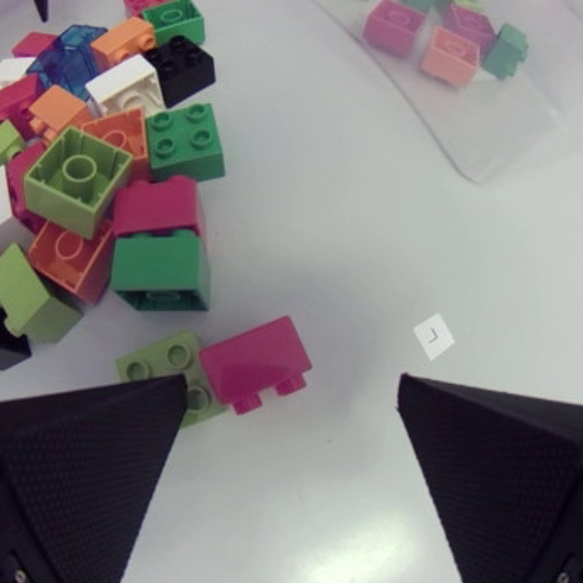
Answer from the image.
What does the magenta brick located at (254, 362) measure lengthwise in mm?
33 mm
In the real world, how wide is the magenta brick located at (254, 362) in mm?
20 mm
